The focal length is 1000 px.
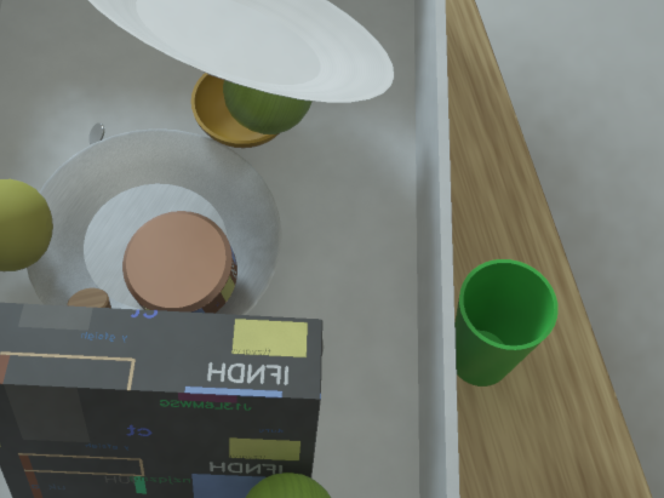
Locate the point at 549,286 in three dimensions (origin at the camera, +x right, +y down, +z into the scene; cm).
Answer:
(15.6, 2.7, 71.6)

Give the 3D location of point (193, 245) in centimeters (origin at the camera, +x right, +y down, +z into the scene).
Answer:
(-10.6, -0.3, 76.4)

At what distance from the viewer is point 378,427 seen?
76.1 cm

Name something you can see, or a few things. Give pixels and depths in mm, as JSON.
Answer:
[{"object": "cup", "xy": [501, 316], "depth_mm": 781}, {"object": "box", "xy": [146, 402], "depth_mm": 600}, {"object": "plate", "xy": [230, 18], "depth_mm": 789}, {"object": "can", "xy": [179, 264], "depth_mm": 759}]

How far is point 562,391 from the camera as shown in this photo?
31.07 inches

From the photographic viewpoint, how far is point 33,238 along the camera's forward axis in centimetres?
73.9

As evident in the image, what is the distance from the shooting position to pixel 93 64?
90.3cm

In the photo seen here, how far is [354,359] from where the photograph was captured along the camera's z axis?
30.93 inches

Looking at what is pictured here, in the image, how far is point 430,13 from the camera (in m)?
0.834

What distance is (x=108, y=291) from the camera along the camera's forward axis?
79.5cm

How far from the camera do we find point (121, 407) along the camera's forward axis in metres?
0.605
